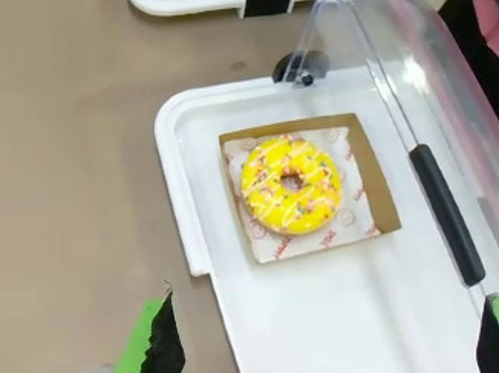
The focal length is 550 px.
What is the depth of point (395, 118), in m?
0.370
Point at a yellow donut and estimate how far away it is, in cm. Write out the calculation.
Position in the image: (291, 179)
Endpoints: (242, 185), (340, 185)
Size in pixels = 340 - 242 = 98 px
Real size: about 9.0 cm
Depth = focal length * real size / size in pixels = 550 * 9.0 / 98 = 50.5 cm
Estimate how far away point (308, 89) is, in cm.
56.9
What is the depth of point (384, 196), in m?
0.521
